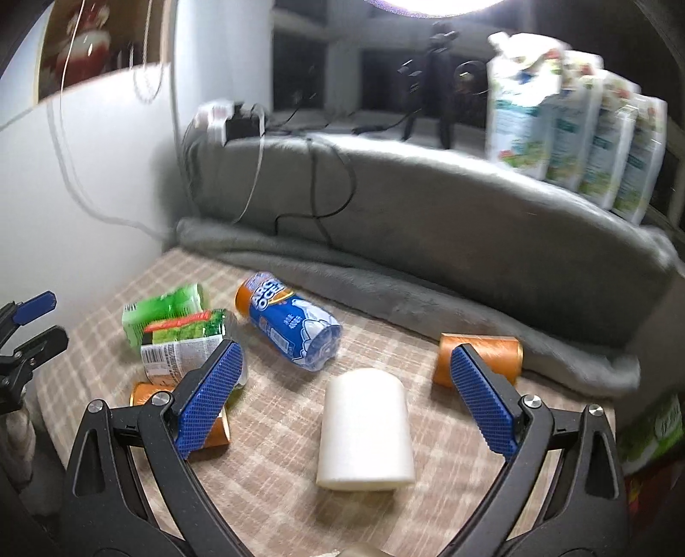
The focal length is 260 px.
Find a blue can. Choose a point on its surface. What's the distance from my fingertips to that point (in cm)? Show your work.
Where the fingertips would meet: pixel (346, 343), depth ≈ 12.9 cm
Blue can: pixel (291, 327), depth ≈ 24.4 cm
Forward = object depth − fingertip depth = 24.4 − 12.9 = 11.5 cm
Right of the fingertips ≈ -5.2 cm
Down from the fingertips ≈ 1.8 cm
Total distance = √(forward² + right² + down²) = √(11.5² + (-5.2)² + 1.8²) = 12.7 cm
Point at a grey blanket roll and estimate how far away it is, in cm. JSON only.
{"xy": [428, 266], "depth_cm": 31.5}
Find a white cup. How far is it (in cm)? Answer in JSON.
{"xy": [366, 428], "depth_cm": 15.7}
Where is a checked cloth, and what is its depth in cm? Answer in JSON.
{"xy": [274, 462], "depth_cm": 18.5}
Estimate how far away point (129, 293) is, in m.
0.350
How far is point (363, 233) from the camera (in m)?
0.335
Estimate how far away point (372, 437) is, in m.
0.150
